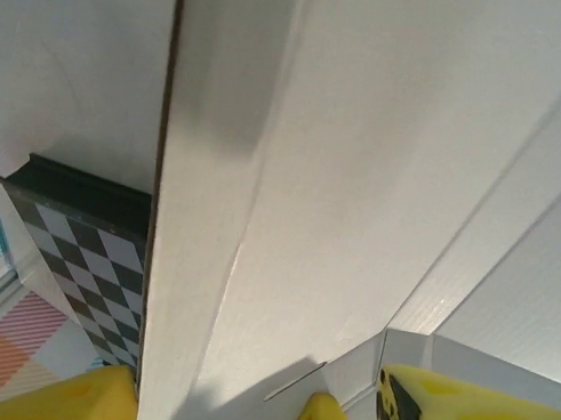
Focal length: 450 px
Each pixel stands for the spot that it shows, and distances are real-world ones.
| measured distance the point at (x=87, y=101) to the point at (x=67, y=217) | 4 inches |
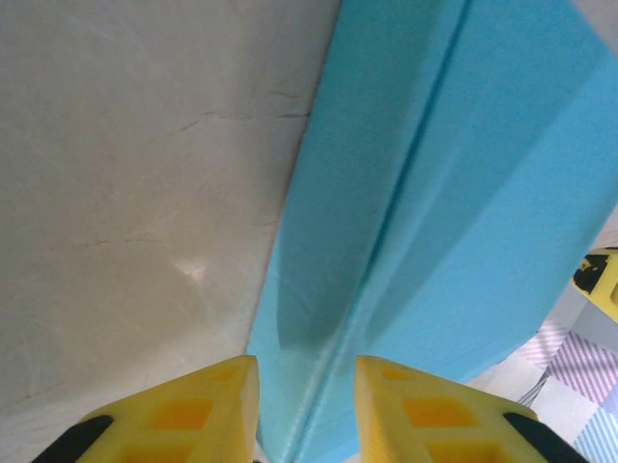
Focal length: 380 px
| measured distance the point at (x=98, y=428) to the point at (x=242, y=46) | 3 inches |
